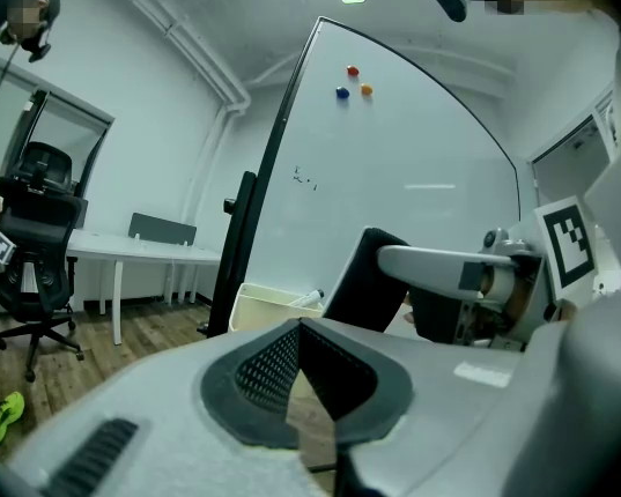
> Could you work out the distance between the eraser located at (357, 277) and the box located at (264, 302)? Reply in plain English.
Straight-line distance, the eraser located at (357, 277) to the box located at (264, 302): 13.4 cm.
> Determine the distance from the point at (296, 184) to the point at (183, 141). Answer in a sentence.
The actual distance between the point at (296, 184) and the point at (183, 141) is close to 218.5 cm.
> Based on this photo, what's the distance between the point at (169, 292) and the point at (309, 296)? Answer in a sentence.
Measured in 3D, the distance from the point at (169, 292) to the point at (309, 296) is 234.4 cm.
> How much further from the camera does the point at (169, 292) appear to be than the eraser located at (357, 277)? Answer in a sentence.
Along the optical axis, the point at (169, 292) lies beyond the eraser located at (357, 277) by 161.5 cm.
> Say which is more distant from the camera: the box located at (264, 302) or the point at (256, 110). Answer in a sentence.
In this photo, of the box located at (264, 302) and the point at (256, 110), the more distant one is the point at (256, 110).
